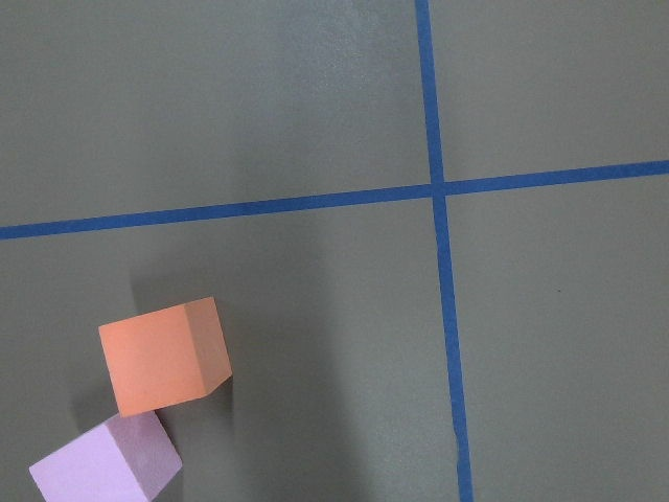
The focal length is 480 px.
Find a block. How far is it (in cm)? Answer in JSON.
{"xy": [165, 356], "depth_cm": 31.4}
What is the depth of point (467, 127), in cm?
36.3
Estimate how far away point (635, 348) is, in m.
0.353
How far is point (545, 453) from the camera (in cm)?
35.7
